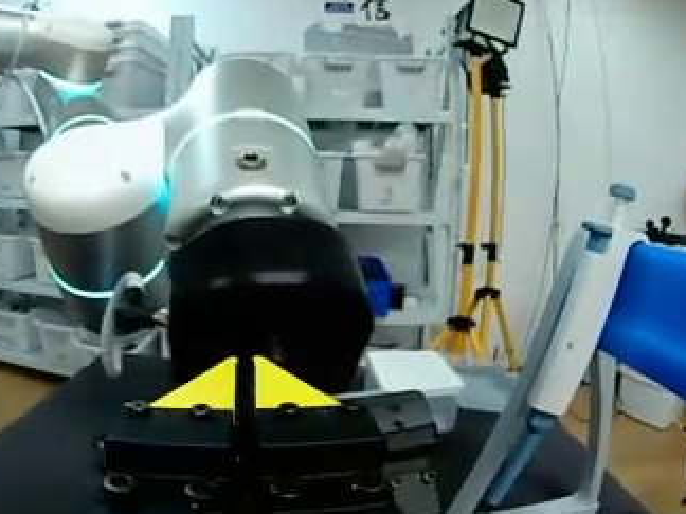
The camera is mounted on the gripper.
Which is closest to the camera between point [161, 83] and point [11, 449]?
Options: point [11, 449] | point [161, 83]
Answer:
point [11, 449]
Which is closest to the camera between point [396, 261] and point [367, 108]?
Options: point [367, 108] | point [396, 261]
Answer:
point [367, 108]
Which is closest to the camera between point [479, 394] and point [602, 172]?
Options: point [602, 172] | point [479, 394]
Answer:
point [479, 394]
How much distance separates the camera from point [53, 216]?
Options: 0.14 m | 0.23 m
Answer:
0.23 m
